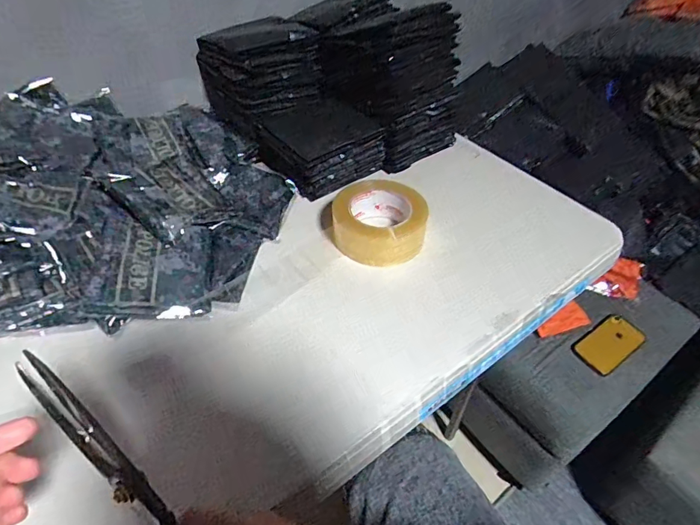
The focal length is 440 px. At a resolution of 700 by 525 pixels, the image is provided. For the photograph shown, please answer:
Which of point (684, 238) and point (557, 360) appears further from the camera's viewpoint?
point (684, 238)

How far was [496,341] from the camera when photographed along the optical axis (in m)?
0.489

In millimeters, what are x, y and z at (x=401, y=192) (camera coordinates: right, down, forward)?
(69, -94, 598)

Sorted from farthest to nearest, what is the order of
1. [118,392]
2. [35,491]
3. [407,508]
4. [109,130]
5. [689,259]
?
[689,259] → [109,130] → [407,508] → [118,392] → [35,491]

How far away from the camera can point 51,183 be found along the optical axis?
0.508 meters

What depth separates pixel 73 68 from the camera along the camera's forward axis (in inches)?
24.46

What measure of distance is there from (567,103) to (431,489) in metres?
0.943

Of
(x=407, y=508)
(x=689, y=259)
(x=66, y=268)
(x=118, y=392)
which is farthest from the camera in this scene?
(x=689, y=259)

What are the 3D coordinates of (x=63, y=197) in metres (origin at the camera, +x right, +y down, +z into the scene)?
(-0.329, -0.075, 0.505)

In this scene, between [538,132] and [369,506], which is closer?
[369,506]

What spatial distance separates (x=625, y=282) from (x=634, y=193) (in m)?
0.229

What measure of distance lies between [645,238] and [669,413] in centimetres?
41.3

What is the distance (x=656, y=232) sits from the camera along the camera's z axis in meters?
1.035

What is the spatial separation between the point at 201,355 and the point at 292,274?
0.484 feet

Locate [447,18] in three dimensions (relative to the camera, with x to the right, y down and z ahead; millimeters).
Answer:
(133, -332, 600)

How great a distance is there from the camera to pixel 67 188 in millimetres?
515

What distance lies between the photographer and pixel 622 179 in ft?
3.489

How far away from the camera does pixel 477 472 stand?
113.4 centimetres

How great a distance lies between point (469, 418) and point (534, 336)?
306mm

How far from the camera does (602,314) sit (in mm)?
985

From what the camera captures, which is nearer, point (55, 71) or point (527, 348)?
point (55, 71)

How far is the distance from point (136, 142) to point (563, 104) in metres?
0.974

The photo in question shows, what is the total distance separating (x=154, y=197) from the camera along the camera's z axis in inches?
21.61
